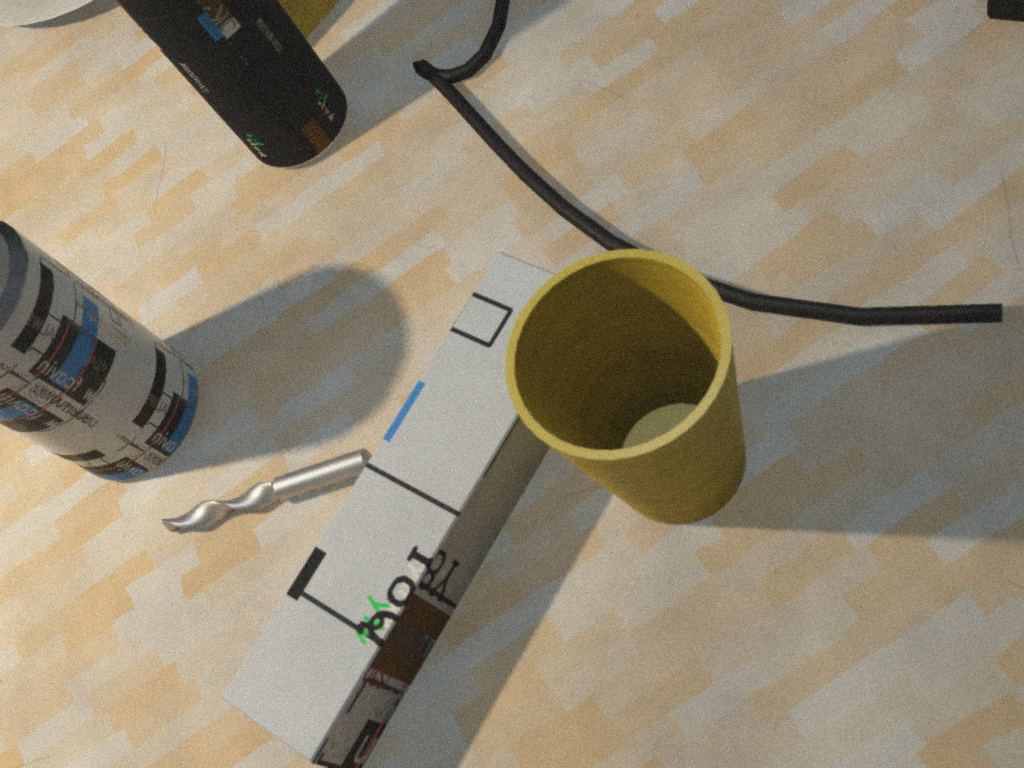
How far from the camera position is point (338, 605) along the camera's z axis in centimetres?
42.6

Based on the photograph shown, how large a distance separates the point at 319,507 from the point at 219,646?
0.222 ft

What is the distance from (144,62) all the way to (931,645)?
49.0 centimetres

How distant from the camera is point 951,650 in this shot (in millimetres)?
389

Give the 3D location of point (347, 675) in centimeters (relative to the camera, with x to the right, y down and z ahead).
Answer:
(-5.7, 10.1, 41.4)

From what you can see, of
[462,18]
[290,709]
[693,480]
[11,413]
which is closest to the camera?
[693,480]

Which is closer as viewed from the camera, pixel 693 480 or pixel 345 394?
pixel 693 480

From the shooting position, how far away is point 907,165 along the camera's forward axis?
0.465m

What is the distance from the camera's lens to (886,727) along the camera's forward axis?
1.266 feet

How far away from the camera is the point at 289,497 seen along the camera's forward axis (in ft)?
1.606

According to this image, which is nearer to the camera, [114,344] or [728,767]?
[728,767]

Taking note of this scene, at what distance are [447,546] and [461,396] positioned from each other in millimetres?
57

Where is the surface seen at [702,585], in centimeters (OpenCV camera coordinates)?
(6.8, 7.2, 42.4)

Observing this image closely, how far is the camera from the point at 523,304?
1.483ft

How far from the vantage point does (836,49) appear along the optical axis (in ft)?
1.633

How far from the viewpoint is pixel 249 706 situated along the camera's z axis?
42.1cm

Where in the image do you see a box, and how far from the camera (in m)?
(400, 543), 0.428 m

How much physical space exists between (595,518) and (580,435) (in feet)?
0.156
